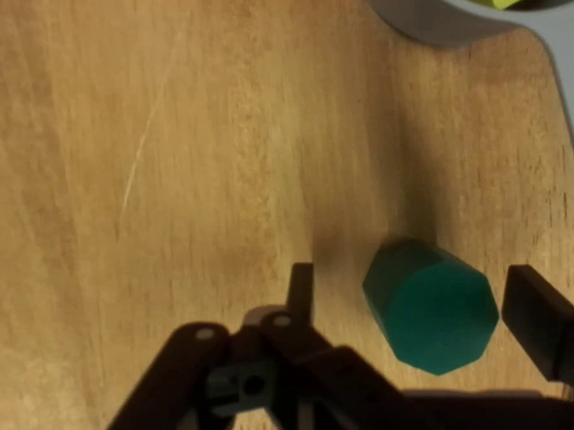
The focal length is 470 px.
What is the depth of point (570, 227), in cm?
19.1
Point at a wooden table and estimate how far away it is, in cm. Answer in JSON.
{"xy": [201, 159], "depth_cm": 17.7}
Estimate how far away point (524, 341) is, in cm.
15.0
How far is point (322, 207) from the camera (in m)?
0.18
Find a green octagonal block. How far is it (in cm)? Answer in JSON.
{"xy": [438, 316], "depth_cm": 15.1}
